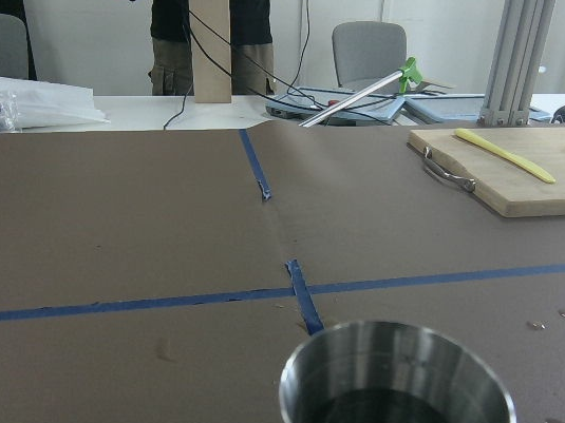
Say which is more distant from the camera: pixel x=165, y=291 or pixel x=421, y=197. pixel x=421, y=197
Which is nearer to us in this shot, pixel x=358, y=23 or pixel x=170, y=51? pixel x=170, y=51
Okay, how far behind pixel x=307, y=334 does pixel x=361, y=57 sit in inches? 75 inches
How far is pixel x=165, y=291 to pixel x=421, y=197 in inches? 11 inches
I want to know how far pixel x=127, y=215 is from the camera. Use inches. 17 inches
